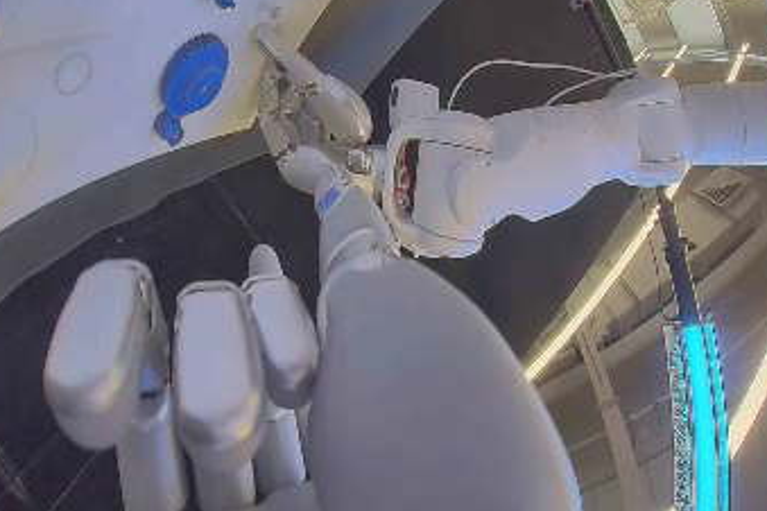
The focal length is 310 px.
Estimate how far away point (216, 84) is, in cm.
21.3
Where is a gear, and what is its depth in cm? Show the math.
Pixel: (195, 71)
Edges: (174, 115), (214, 36)
Size in the image = sqrt((214 - 174)^2 + (115 - 36)^2) = 89 px
Real size: about 5.8 cm
Depth = focal length * real size / size in the image = 310 * 5.8 / 89 = 20.2 cm
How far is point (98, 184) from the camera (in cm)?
19.6
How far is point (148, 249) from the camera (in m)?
0.722
